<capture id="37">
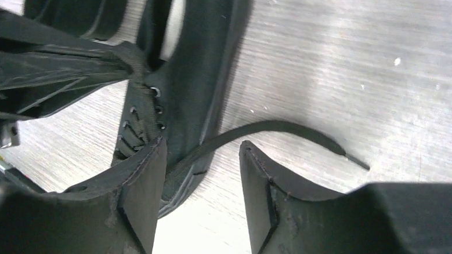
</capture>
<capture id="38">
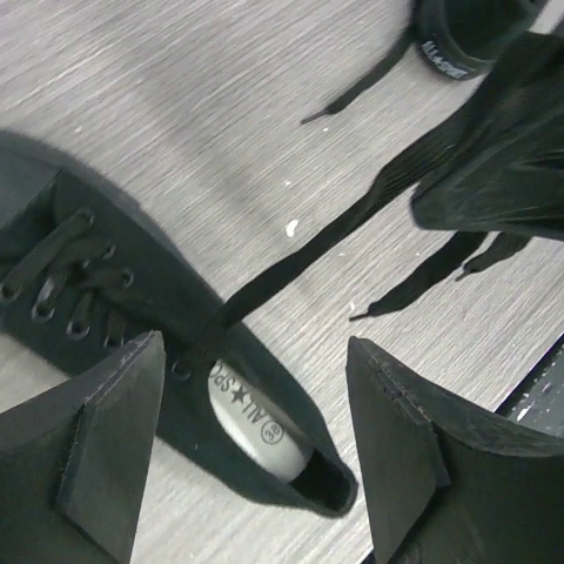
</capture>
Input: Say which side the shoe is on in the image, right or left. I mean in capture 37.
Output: left
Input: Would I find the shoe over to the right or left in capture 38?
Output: left
